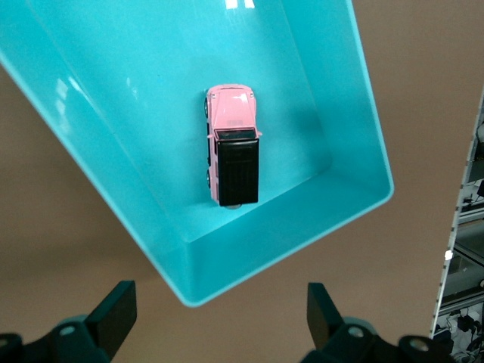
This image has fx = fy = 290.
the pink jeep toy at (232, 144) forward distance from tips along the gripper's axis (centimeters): 13.0
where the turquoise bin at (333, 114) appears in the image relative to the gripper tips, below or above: above
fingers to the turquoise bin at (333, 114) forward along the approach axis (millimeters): 166
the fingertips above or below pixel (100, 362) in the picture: above
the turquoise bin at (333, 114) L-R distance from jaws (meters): right: 0.109
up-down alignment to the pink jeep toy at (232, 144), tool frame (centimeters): up: 8.3
